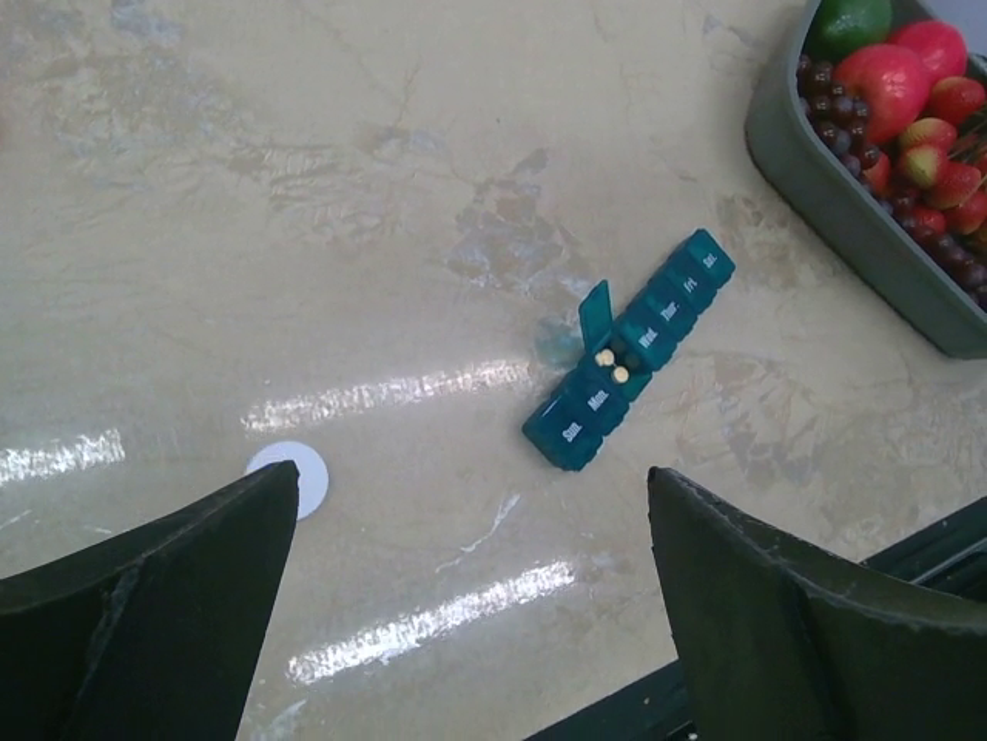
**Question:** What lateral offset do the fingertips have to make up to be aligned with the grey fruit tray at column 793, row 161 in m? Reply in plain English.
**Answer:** Should be 0.230 m to the right.

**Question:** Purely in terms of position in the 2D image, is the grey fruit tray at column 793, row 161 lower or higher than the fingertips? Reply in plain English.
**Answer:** In the 2D image, the grey fruit tray at column 793, row 161 appears higher than the fingertips.

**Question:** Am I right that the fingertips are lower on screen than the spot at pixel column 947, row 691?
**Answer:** No.

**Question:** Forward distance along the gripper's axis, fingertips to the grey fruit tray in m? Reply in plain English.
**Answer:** 0.339 m in the pointing direction.

